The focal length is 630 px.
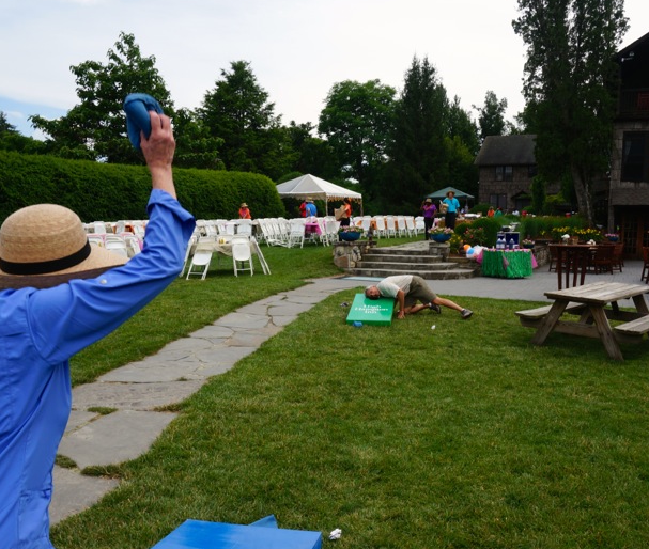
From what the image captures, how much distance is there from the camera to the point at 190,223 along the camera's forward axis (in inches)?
64.8

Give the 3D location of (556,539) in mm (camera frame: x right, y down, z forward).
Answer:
(1097, 1256, 2954)

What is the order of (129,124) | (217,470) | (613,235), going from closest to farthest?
(129,124) < (217,470) < (613,235)

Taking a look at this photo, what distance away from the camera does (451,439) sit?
4.23 meters

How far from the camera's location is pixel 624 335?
6745mm

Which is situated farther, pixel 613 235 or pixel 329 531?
pixel 613 235

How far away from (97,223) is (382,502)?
13.8 meters

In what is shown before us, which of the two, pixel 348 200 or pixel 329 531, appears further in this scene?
pixel 348 200

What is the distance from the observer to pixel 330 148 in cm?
5546

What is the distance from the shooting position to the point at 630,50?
22835mm

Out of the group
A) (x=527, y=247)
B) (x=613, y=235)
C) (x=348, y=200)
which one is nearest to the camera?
(x=527, y=247)

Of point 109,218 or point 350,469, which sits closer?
point 350,469

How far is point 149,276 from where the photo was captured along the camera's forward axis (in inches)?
59.2

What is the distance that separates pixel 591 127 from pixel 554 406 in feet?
73.4

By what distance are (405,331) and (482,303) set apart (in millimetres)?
2891

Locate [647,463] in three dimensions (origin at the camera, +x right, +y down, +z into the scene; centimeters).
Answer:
(199, 117, 386)

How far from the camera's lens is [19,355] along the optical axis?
1420 mm

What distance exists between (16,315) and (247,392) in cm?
396

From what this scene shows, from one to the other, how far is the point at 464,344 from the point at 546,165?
818 inches

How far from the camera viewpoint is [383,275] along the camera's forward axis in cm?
1446

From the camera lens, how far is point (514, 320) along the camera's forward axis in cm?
883

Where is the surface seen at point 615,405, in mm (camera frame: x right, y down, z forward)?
(2349, 1058, 5054)

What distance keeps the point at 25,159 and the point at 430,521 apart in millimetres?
18305
